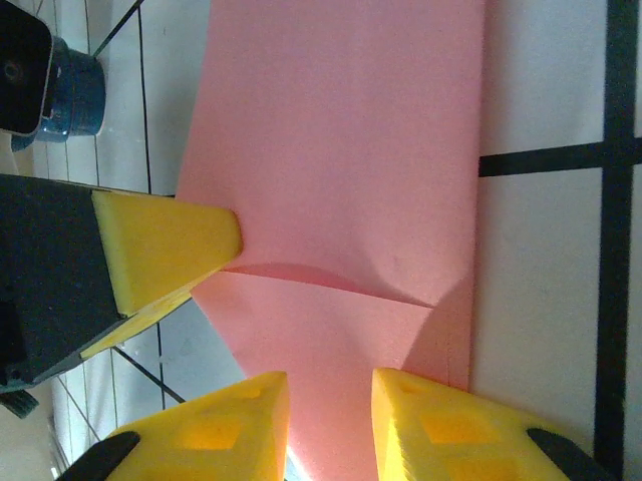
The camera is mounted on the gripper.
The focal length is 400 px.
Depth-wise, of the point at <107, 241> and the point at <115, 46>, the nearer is the point at <107, 241>.
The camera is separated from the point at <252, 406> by 7.3 cm.
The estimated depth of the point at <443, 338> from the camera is 8.5 cm.
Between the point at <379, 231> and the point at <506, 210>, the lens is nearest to the point at <506, 210>.
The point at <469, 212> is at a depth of 7.9 cm.
